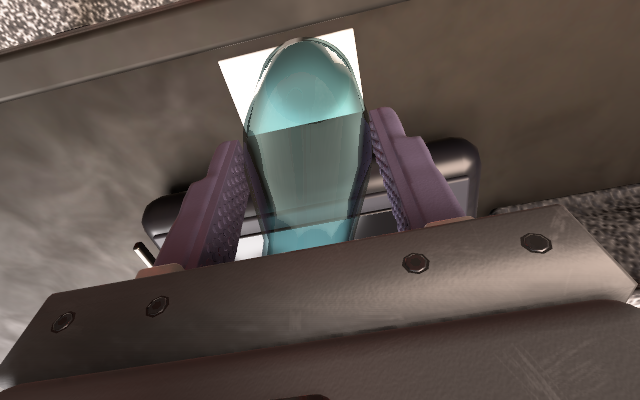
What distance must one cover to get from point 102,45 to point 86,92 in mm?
48

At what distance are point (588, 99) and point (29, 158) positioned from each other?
408 mm

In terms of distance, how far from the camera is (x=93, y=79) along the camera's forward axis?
0.200m

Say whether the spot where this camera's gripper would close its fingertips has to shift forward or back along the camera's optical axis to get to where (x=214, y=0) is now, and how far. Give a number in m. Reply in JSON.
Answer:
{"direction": "forward", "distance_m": 0.025}

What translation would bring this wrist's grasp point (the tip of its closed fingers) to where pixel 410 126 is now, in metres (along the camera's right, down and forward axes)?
(0.072, -0.028, 0.091)

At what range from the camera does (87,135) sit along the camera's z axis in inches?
9.35

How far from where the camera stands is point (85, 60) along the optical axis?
19.1 centimetres

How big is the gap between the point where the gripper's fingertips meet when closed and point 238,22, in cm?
8.7

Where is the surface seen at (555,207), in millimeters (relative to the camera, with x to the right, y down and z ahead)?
(44, 1, 63)

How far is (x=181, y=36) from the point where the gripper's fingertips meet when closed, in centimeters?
10.3

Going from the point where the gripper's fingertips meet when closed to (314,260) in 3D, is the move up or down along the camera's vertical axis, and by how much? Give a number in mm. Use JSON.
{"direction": "down", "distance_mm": 37}

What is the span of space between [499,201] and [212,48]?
0.256 meters

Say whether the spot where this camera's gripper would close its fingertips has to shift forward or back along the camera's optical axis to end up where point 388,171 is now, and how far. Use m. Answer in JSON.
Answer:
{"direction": "back", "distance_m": 0.042}

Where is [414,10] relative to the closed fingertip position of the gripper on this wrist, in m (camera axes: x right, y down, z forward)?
(0.061, -0.086, 0.045)

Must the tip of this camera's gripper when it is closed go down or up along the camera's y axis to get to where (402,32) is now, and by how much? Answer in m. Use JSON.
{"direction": "up", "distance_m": 0.077}

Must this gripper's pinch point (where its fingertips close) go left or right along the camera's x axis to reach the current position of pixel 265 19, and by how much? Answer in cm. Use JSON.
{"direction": "left", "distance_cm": 2.4}

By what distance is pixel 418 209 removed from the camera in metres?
0.088

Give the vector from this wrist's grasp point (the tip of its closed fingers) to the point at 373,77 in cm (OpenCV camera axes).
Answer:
(4.1, -5.5, 6.8)

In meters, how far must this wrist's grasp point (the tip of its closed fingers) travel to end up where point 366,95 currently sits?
0.096

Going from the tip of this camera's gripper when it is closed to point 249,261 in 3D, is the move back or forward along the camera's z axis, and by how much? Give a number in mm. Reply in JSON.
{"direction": "back", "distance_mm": 81}
